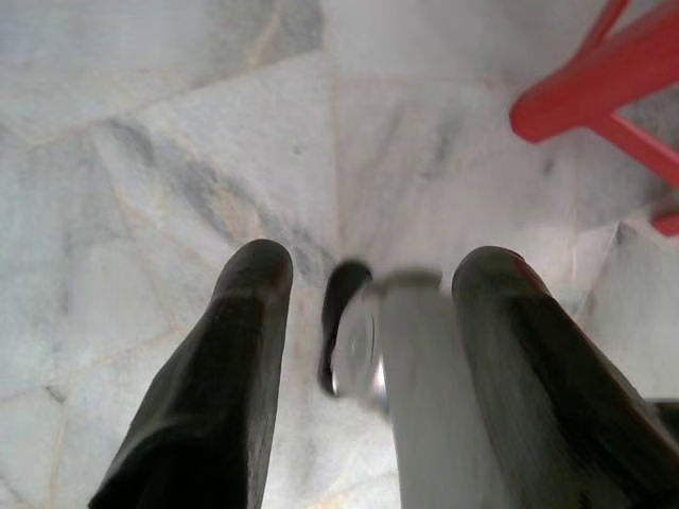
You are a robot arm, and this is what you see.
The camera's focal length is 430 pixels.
Identify the one closer to the camera: the surface at (x=654, y=47) or the surface at (x=270, y=177). Answer: the surface at (x=654, y=47)
I want to know how far the surface at (x=102, y=314) is from the camera. Answer: ~61.3 cm
what is distance of the surface at (x=447, y=209) to the camera Answer: ~65.3 cm
Estimate the camera's range to the surface at (x=93, y=125). Answer: ~61.6 cm
